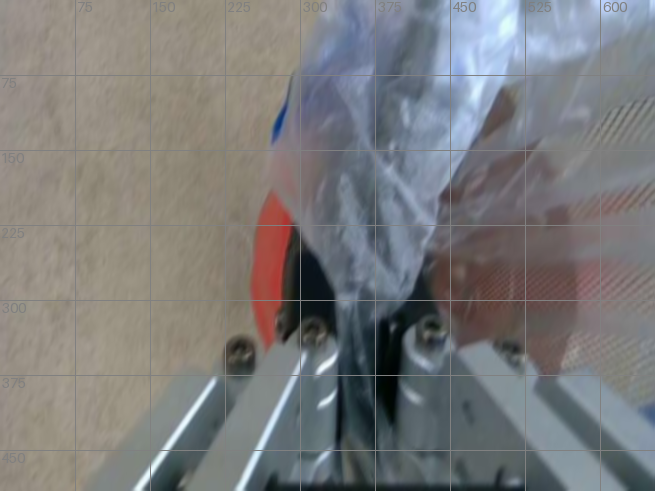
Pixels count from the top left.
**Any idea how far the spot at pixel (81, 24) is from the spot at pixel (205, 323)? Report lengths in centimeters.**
26.7

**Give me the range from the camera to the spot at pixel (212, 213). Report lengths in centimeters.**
40.0

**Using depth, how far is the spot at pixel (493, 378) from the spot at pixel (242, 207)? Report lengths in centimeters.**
36.2

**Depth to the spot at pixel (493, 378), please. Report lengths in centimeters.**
7.5

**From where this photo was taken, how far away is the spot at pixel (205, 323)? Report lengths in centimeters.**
39.6

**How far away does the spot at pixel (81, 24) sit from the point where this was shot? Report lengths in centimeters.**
36.7

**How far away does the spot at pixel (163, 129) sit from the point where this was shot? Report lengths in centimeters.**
38.7

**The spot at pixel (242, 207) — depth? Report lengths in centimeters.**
40.9

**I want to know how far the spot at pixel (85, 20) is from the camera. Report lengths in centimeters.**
36.8

